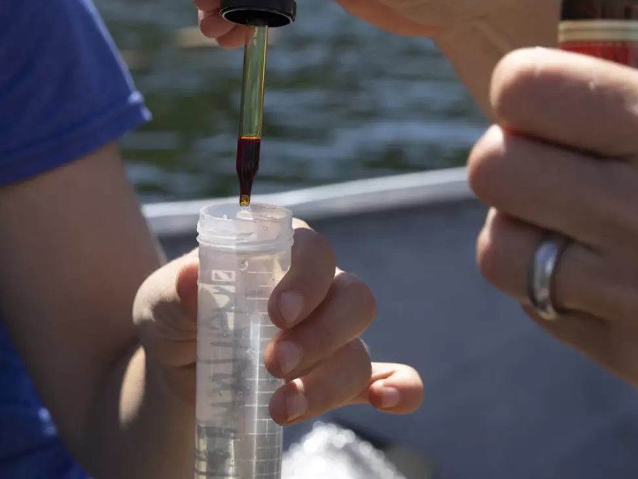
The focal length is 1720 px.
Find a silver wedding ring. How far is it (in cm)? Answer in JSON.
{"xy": [545, 276], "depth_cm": 43.7}
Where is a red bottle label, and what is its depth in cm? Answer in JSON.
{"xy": [628, 43], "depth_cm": 43.0}
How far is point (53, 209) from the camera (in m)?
0.580
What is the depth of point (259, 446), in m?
0.456
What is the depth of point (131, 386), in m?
0.579
